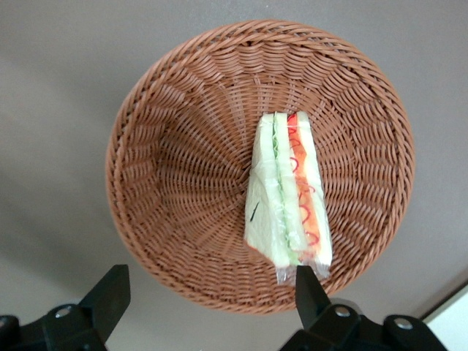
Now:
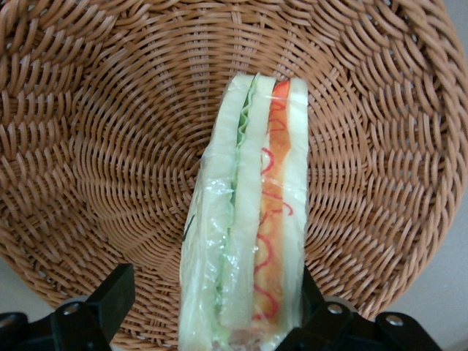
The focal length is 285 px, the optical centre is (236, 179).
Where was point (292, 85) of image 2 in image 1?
[299, 117]
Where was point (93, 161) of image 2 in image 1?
[175, 182]
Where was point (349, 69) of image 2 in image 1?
[331, 99]
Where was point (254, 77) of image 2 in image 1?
[273, 114]
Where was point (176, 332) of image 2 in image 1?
[243, 293]
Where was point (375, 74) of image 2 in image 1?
[347, 101]
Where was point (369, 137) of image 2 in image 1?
[352, 140]
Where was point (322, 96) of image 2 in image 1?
[317, 119]
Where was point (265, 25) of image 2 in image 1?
[275, 82]
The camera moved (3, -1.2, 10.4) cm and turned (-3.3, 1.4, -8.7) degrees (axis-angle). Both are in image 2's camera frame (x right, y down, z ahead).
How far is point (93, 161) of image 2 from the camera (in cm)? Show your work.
Same point in image 1: (175, 182)
Lens distortion: small
Without the rotation = (175, 182) rotated by (3.3, -1.4, 8.7) degrees = (169, 156)
Disparity in x = 169 - 93 = 76 px
Pixels from centre = 169 - 236 = -67 px
Depth = (focal length × move right - pixels from centre × move ahead) / disparity = (285 × 3 - (-67) × 10.4) / 76 = (855 - (-696.8)) / 76 = 1551.8 / 76 = 20.4 cm
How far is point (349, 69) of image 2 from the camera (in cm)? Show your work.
Same point in image 1: (331, 99)
Lens distortion: small
Without the rotation = (331, 99) rotated by (3.3, -1.4, 8.7) degrees = (337, 97)
Disparity in y = 97 - 69 = 28 px
Pixels from centre = 97 - 179 = -82 px
Depth = (focal length × move down - pixels from centre × move ahead) / disparity = (285 × (-1.2) - (-82) × 10.4) / 28 = (-342 - (-852.8)) / 28 = 510.8 / 28 = 18.2 cm
